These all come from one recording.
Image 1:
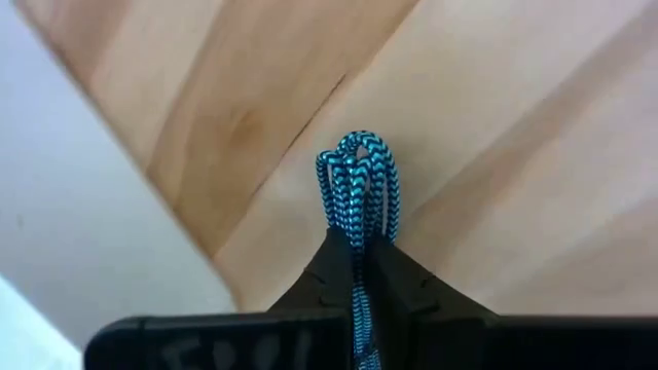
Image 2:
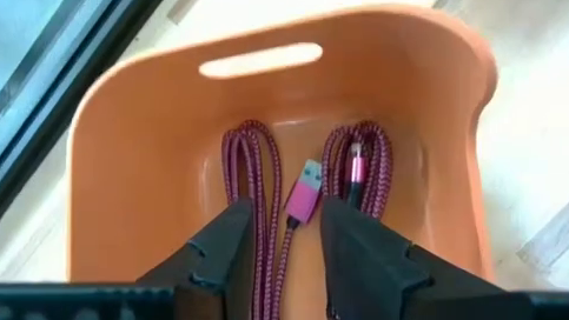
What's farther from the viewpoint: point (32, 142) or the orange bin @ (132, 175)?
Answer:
Point (32, 142)
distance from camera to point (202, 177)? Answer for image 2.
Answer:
About 213 millimetres
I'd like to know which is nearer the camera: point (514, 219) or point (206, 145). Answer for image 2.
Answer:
Point (514, 219)
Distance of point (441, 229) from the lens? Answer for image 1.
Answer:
About 123 millimetres
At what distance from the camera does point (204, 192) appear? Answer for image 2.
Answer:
About 212 millimetres
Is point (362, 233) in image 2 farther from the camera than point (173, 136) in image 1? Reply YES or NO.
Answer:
NO
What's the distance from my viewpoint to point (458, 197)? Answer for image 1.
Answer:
About 117 millimetres
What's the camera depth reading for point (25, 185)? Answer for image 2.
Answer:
About 253 millimetres
